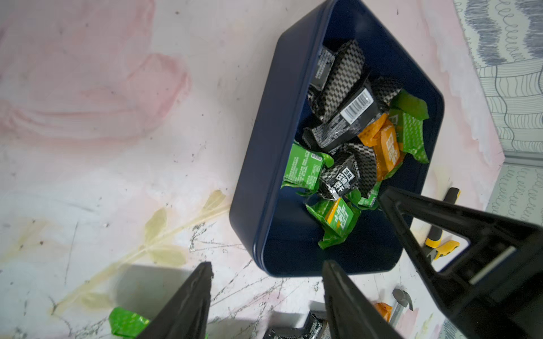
How far must the fingertips go to be at the orange packet at pixel 368,134, in millimetres?
=> 157
Which way should I jog the tool to line it up with the green packet at pixel 336,215, left or right?
=> right
Robot, how far forward along the approach axis is the green packet at pixel 336,215 from your fingertips, in millimetres?
=> 94
